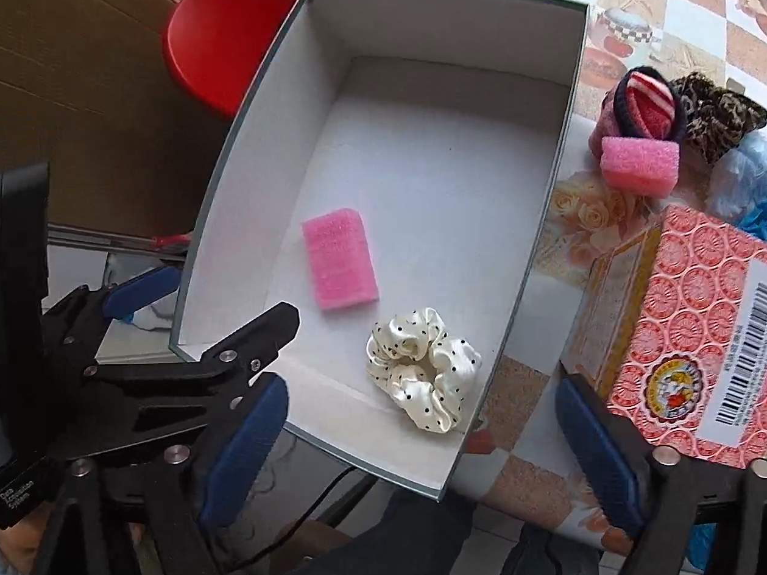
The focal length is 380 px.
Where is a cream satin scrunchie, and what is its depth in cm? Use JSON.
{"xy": [424, 370], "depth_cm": 23.8}
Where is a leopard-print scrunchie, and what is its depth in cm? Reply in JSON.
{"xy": [719, 117], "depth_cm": 17.1}
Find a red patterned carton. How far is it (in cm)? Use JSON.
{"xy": [703, 333], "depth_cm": 9.4}
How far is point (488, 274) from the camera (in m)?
0.26
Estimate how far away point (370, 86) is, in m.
0.30
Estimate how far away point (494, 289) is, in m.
0.26
